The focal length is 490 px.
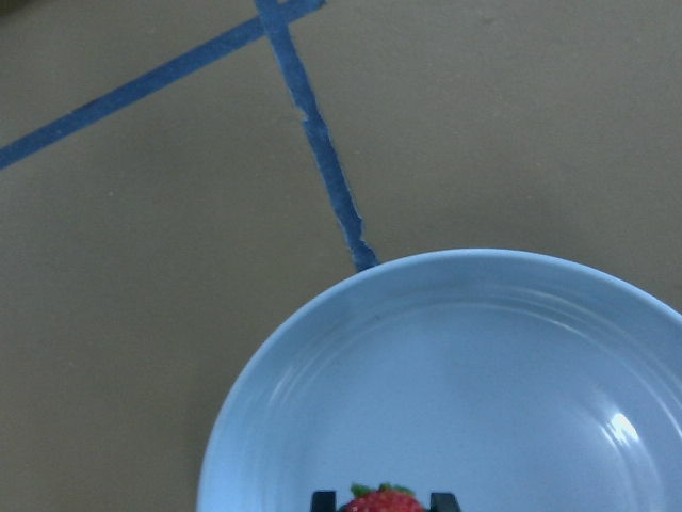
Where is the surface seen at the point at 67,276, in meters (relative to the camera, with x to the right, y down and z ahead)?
(-0.128, 0.010, 0.230)

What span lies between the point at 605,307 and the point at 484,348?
0.044 metres

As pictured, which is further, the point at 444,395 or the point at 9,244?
the point at 9,244

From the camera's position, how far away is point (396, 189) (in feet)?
0.660

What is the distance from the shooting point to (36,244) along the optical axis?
23.4 centimetres

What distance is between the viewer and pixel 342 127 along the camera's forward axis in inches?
8.12

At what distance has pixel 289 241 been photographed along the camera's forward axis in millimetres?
209

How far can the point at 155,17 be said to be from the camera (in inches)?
8.87

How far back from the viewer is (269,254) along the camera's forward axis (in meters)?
0.211

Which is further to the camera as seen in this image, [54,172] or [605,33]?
[54,172]

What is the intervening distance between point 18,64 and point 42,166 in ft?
0.175

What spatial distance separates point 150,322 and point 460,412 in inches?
5.45

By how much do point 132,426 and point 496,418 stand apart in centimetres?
15.7

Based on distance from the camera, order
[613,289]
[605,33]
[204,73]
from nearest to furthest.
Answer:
1. [613,289]
2. [605,33]
3. [204,73]

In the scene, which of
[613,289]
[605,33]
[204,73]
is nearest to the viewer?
[613,289]

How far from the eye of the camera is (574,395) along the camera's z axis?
0.596ft

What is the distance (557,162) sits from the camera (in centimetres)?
18.9

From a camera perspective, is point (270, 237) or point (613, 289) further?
point (270, 237)

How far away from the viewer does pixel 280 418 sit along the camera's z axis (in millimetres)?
195

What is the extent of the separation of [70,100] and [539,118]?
0.690ft

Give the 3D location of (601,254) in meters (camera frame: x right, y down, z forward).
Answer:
(0.097, 0.000, 0.185)

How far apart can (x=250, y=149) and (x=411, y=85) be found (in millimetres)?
73

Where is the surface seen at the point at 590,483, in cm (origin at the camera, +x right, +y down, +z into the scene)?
(9.1, 8.4, 18.0)
